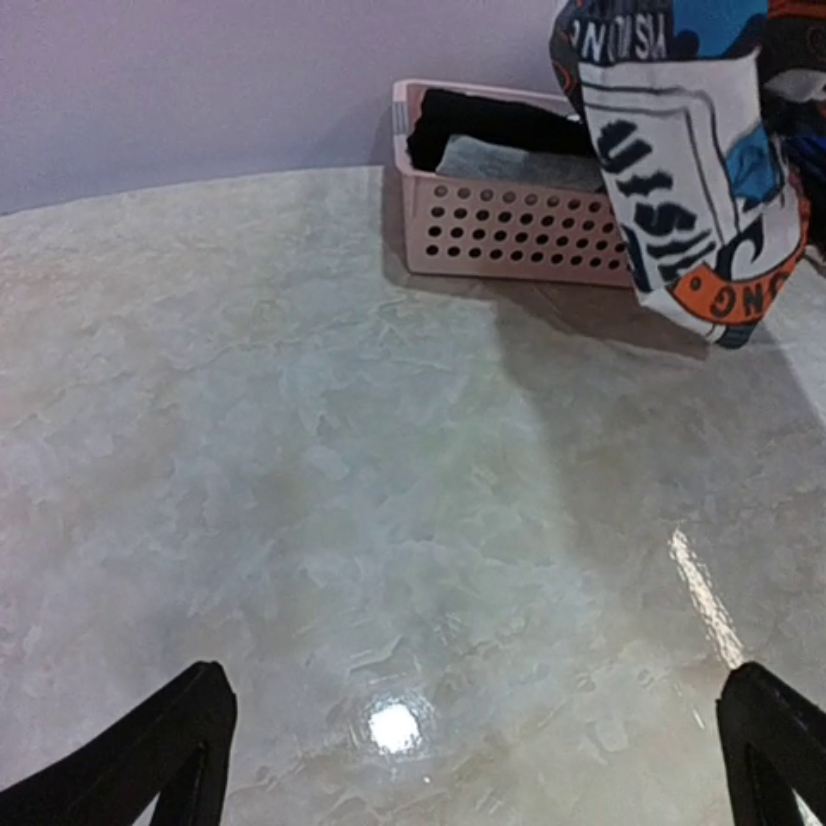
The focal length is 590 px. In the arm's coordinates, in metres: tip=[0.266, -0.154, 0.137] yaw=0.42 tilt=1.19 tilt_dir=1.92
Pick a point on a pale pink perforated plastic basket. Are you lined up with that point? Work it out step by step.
Pale pink perforated plastic basket: at (468, 228)
Where the gripper would land if it went straight down: (413, 784)
Gap right in the picture ≈ 0.010 m
Gap up in the picture ≈ 0.317 m
Picture right, in the arm's axes = (cos(yaw), sin(yaw)) = (cos(0.42), sin(0.42)) = (0.913, 0.408)
Picture up, in the arm's axes = (-sin(yaw), cos(yaw)) = (-0.408, 0.913)
Move = gap right × picture right + gap up × picture up = 0.010 × (0.913, 0.408) + 0.317 × (-0.408, 0.913) = (-0.120, 0.294) m
Goal = tip + move = (0.266, -0.154) + (-0.120, 0.294) = (0.146, 0.140) m
Distance to move = √((-0.120)² + 0.294²) = 0.318 m
Lined up (within 0.02 m)? 0.318 ≥ 0.02, so no
